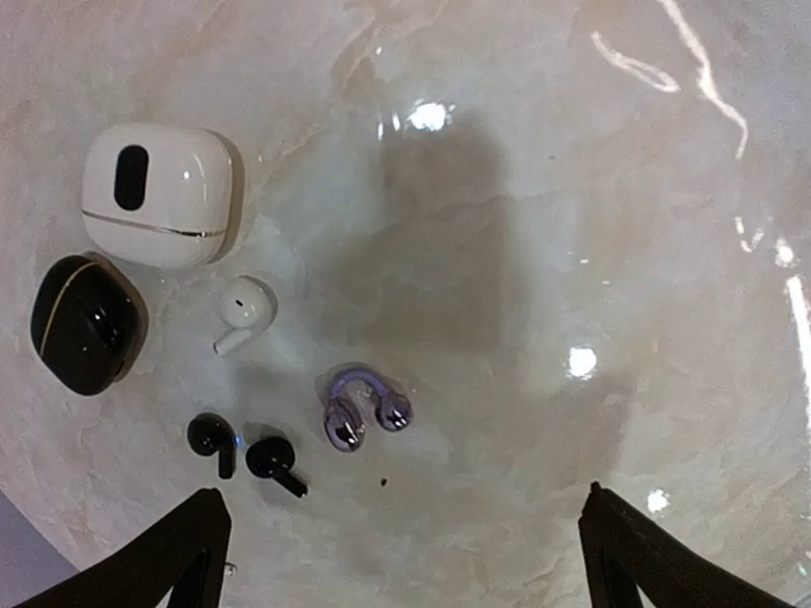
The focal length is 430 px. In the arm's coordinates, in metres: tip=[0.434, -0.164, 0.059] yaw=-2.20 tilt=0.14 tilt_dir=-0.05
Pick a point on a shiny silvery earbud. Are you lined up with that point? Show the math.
Shiny silvery earbud: at (345, 427)
Spot straight below the gripper: (415, 406)
Gap right in the picture ≈ -0.023 m
Gap up in the picture ≈ -0.006 m
Picture right, in the arm's axes = (cos(yaw), sin(yaw)) = (cos(-2.20), sin(-2.20)) = (-0.589, -0.808)
Picture up, in the arm's axes = (-sin(yaw), cos(yaw)) = (0.808, -0.589)
Move = gap right × picture right + gap up × picture up = -0.023 × (-0.589, -0.808) + (-0.006) × (0.808, -0.589) = (0.009, 0.022) m
New position = tip + move = (0.434, -0.164) + (0.009, 0.022) = (0.443, -0.142) m
Distance to move = √(0.009² + 0.022²) = 0.024 m
Lined up (within 0.02 m)? 0.024 ≥ 0.02, so no
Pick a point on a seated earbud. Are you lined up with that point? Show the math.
Seated earbud: at (271, 456)
Spot straight below the gripper: (415, 406)
Gap right in the picture ≈ -0.052 m
Gap up in the picture ≈ -0.023 m
Picture right, in the arm's axes = (cos(yaw), sin(yaw)) = (cos(-2.20), sin(-2.20)) = (-0.589, -0.808)
Picture up, in the arm's axes = (-sin(yaw), cos(yaw)) = (0.808, -0.589)
Move = gap right × picture right + gap up × picture up = -0.052 × (-0.589, -0.808) + (-0.023) × (0.808, -0.589) = (0.012, 0.056) m
New position = tip + move = (0.434, -0.164) + (0.012, 0.056) = (0.446, -0.108) m
Distance to move = √(0.012² + 0.056²) = 0.057 m
Lined up (within 0.02 m)? 0.057 ≥ 0.02, so no
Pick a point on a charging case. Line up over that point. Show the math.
Charging case: at (156, 186)
Spot straight below the gripper: (415, 406)
Gap right in the picture ≈ -0.072 m
Gap up in the picture ≈ 0.075 m
Picture right, in the arm's axes = (cos(yaw), sin(yaw)) = (cos(-2.20), sin(-2.20)) = (-0.589, -0.808)
Picture up, in the arm's axes = (-sin(yaw), cos(yaw)) = (0.808, -0.589)
Move = gap right × picture right + gap up × picture up = -0.072 × (-0.589, -0.808) + 0.075 × (0.808, -0.589) = (0.103, 0.014) m
New position = tip + move = (0.434, -0.164) + (0.103, 0.014) = (0.537, -0.150) m
Distance to move = √(0.103² + 0.014²) = 0.104 m
Already lined up (within 0.02 m)? 0.104 ≥ 0.02, so no
